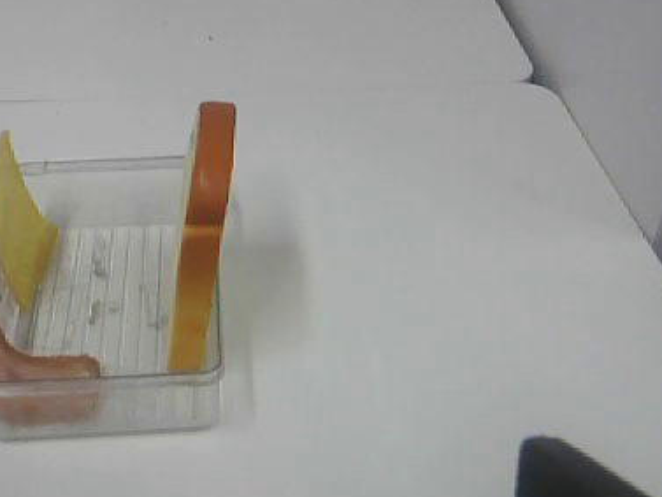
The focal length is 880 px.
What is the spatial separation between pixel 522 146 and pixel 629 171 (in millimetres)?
79

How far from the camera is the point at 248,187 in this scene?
0.616 m

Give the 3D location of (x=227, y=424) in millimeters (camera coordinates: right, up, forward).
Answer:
(-55, -94, 463)

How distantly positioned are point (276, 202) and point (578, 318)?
208 mm

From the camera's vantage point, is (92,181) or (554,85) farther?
(554,85)

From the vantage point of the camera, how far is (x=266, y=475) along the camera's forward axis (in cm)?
44.1

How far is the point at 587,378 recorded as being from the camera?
0.504m

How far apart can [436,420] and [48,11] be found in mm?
541

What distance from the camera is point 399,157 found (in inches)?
25.62

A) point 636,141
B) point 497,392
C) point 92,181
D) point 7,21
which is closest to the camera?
point 497,392

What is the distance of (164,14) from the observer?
79.3 centimetres

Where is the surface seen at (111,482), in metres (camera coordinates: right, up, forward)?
(-0.110, -0.118, 0.431)

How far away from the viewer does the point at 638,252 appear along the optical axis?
0.586 metres

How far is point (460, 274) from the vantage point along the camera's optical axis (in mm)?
561

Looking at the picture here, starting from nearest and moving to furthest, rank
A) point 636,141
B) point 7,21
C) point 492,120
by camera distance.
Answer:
point 636,141, point 492,120, point 7,21

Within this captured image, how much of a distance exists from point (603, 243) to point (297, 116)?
0.792ft

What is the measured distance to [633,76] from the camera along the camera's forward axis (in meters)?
0.611

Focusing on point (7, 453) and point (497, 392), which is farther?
point (497, 392)

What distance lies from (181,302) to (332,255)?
0.146 m

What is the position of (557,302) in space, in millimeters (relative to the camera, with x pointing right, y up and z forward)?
(135, -33, 548)

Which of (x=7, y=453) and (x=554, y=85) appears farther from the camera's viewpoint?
(x=554, y=85)

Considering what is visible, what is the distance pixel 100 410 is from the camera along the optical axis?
44.0 cm

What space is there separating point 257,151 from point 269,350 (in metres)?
0.196
